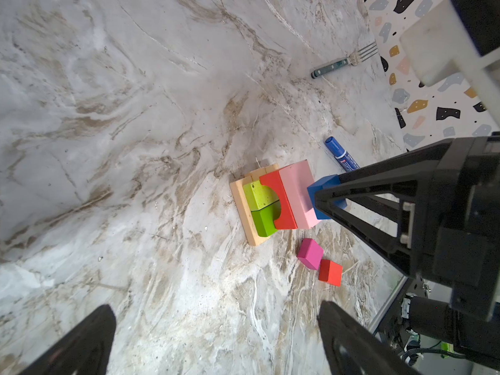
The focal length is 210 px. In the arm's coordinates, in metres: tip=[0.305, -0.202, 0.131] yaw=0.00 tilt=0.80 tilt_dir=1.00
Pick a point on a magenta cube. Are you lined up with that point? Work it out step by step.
Magenta cube: pixel (310, 255)
Going straight down, the gripper lands at: (152, 277)
Offset right in the picture ≈ 0.206 m
Offset up in the picture ≈ 0.011 m
Picture right, in the arm's axes = (cos(yaw), sin(yaw)) = (cos(0.00), sin(0.00)) = (1.000, 0.000)
Picture up, in the arm's axes = (-sin(yaw), cos(yaw)) = (0.000, 1.000)
Move = offset right · picture right + offset up · picture up = 0.206 · (1.000, 0.000) + 0.011 · (0.000, 1.000) = (0.206, 0.011) m
New position = tip + move = (0.305, -0.202) + (0.206, 0.011) = (0.511, -0.191) m
Length of the move = √(0.206² + 0.011²) = 0.206 m
Lined up (within 0.02 m)? 0.206 ≥ 0.02, so no
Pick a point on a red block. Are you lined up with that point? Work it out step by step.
Red block: pixel (331, 270)
Going straight down, the gripper lands at: (152, 277)
Offset right in the picture ≈ 0.251 m
Offset up in the picture ≈ -0.010 m, after correcting for the viewing angle (in raw pixels, the point is above the landing spot)
Picture right, in the arm's axes = (cos(yaw), sin(yaw)) = (cos(0.00), sin(0.00)) = (1.000, 0.000)
Picture up, in the arm's axes = (-sin(yaw), cos(yaw)) = (0.000, 1.000)
Move = offset right · picture right + offset up · picture up = 0.251 · (1.000, 0.000) + (-0.010) · (0.000, 1.000) = (0.251, -0.010) m
New position = tip + move = (0.305, -0.202) + (0.251, -0.010) = (0.556, -0.212) m
Length of the move = √(0.251² + (-0.010)²) = 0.251 m
Lined up (within 0.02 m)? 0.251 ≥ 0.02, so no
